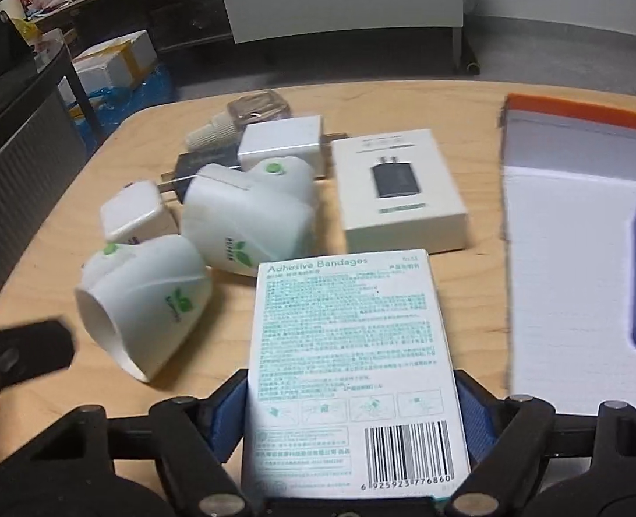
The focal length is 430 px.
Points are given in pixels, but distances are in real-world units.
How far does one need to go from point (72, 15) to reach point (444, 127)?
1.372 metres

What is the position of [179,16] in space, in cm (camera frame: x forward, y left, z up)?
(111.1, 42.6, 72.8)

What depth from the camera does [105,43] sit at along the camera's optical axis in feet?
3.586

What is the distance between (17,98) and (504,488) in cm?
55.0

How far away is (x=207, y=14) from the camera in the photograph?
1.107 meters

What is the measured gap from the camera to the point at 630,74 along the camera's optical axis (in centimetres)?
103.2

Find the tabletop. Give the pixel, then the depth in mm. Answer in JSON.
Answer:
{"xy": [55, 246], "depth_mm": 265}

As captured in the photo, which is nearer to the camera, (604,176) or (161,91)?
(604,176)

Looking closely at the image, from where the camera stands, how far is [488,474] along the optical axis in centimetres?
6.1

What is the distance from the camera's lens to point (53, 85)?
0.456m

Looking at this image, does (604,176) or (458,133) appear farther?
(458,133)

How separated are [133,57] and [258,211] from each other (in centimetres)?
114.0

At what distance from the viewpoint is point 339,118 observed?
299mm

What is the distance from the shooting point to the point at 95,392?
7.09 inches

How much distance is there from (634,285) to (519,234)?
0.209 ft

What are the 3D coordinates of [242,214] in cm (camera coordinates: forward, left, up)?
(17.9, 3.2, 1.8)

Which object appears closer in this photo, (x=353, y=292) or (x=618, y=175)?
(x=353, y=292)

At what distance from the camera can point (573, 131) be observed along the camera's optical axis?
201mm

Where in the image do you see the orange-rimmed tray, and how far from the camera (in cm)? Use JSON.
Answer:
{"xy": [579, 118], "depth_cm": 19.5}
